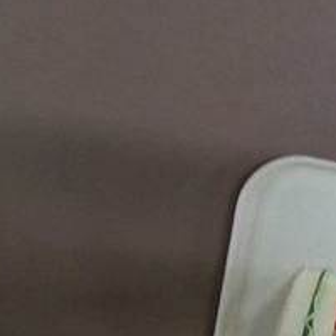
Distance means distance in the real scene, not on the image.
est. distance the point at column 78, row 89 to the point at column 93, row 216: 0.07 meters
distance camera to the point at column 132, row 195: 0.38 meters
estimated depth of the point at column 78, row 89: 0.38 meters
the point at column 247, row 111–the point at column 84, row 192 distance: 0.10 meters
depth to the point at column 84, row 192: 0.38 meters
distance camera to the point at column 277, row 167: 0.35 meters
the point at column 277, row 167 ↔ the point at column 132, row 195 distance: 0.08 meters
